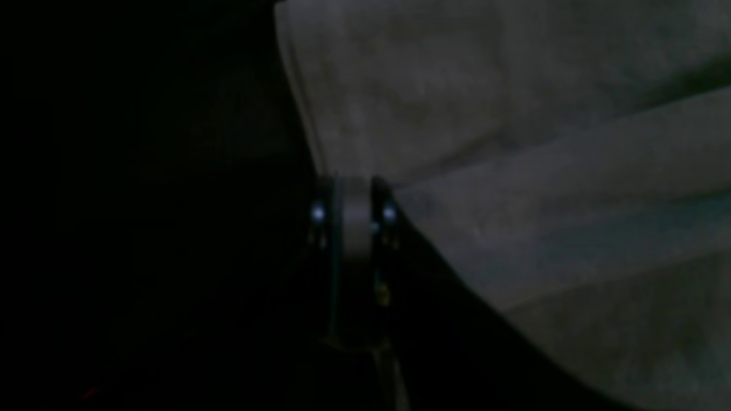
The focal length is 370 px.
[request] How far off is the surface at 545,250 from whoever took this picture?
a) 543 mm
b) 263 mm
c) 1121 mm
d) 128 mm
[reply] d) 128 mm
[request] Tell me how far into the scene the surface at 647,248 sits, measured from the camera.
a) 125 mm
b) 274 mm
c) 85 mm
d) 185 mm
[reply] a) 125 mm
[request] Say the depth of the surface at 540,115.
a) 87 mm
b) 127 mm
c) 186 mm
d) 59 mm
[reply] b) 127 mm
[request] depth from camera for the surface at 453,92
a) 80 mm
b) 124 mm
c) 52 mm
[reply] b) 124 mm
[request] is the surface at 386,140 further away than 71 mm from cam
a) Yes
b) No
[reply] a) Yes
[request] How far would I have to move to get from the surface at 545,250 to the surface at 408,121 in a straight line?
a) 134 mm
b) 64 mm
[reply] b) 64 mm
